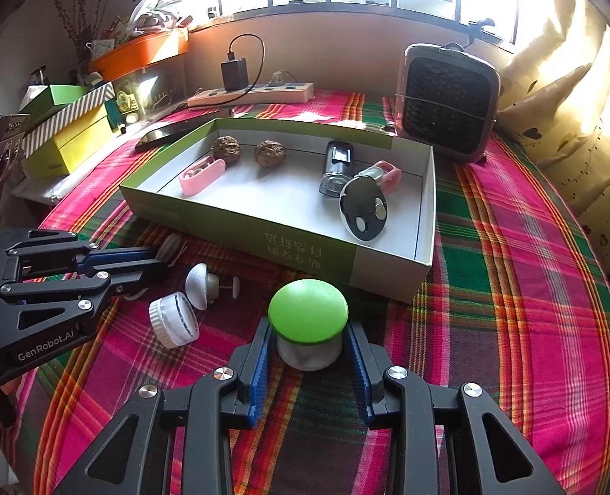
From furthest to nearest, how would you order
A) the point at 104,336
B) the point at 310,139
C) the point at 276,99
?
the point at 276,99 > the point at 310,139 > the point at 104,336

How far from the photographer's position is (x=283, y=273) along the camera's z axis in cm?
15.4

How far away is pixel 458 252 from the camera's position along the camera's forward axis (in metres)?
0.161

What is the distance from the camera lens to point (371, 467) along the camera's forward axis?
79 mm

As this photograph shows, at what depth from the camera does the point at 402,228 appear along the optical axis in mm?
175

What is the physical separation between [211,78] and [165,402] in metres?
0.722

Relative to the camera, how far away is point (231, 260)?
0.162m

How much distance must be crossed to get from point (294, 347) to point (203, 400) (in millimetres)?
45

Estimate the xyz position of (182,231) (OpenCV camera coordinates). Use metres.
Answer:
(-0.094, -0.013, 0.179)

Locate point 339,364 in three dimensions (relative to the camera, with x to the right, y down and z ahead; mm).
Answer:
(17, 57, 116)

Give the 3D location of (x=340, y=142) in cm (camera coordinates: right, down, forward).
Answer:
(3.3, -9.8, 22.4)

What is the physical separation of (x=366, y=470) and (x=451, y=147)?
0.299m

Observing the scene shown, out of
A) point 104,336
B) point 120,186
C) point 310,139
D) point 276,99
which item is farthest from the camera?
point 276,99

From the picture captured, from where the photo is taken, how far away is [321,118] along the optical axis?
33.7 centimetres

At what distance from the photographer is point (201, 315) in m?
0.136

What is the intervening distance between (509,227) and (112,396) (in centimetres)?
33.0

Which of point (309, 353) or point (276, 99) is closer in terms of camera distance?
point (309, 353)

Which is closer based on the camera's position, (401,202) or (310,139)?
(401,202)

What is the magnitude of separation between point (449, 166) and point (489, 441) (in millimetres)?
273

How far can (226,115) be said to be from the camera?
344 millimetres

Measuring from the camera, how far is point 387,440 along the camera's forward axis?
87 millimetres

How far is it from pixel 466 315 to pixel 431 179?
0.332 feet

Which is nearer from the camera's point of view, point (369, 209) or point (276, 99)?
point (369, 209)
